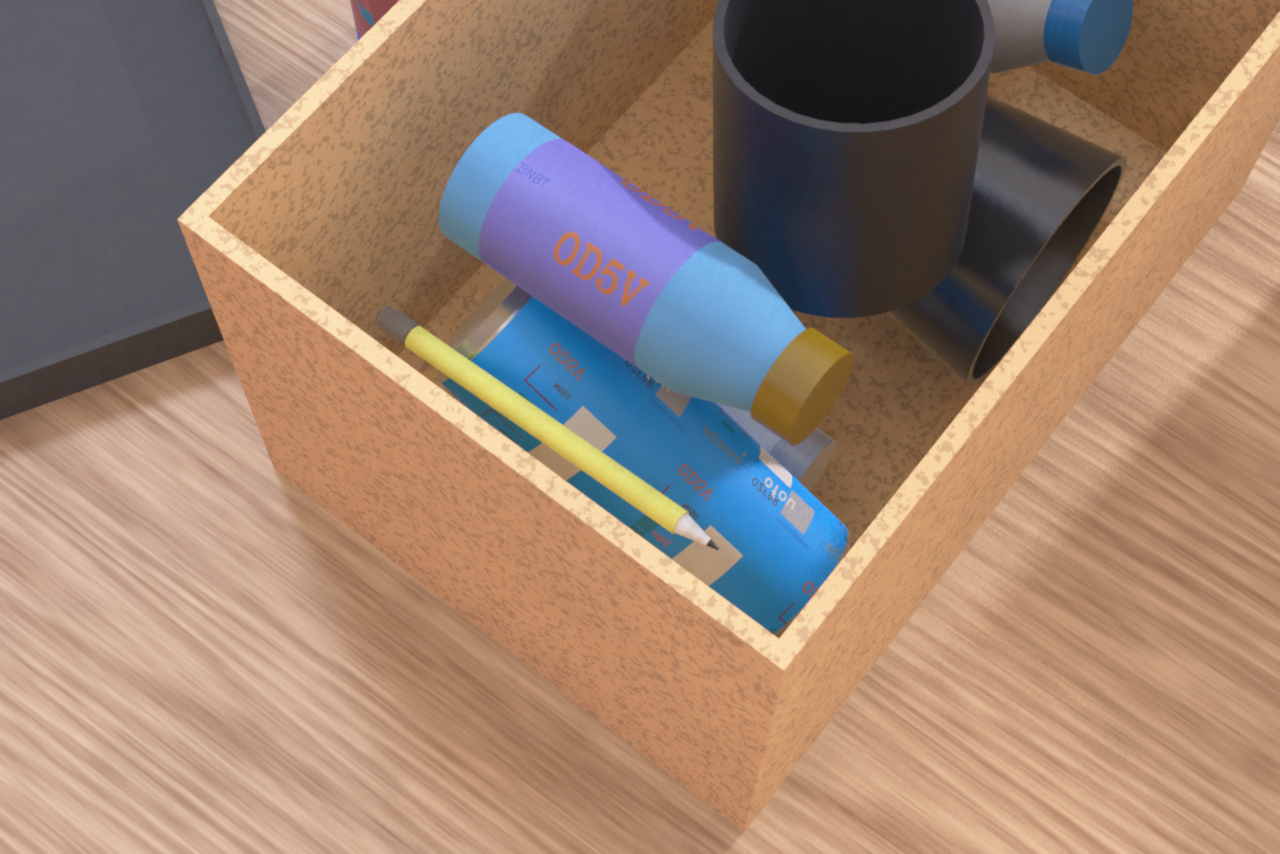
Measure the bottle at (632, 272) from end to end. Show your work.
Physical size ≈ 12.4 cm
Edge pixels: (461, 159), (832, 406)
Size in pixels = sqrt((832 - 461)^2 + (406 - 159)^2) = 446 px
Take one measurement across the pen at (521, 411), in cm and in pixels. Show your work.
Physical size ≈ 12.4 cm
Edge pixels: (379, 312), (718, 549)
Size in pixels = sqrt((718 - 379)^2 + (549 - 312)^2) = 414 px
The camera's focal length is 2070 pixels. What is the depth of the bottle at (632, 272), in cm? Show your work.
Depth = focal length * physical size / size in pixels = 2070 * 12.4 / 446 = 57.6 cm
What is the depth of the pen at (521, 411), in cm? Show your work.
Depth = focal length * physical size / size in pixels = 2070 * 12.4 / 414 = 62.0 cm
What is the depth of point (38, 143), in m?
0.750
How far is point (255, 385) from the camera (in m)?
0.629
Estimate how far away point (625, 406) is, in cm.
60.8
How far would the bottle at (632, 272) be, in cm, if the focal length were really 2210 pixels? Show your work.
Depth = focal length * physical size / size in pixels = 2210 * 12.4 / 446 = 61.4 cm
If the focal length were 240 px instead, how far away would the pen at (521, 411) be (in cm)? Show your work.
Depth = focal length * physical size / size in pixels = 240 * 12.4 / 414 = 7.2 cm
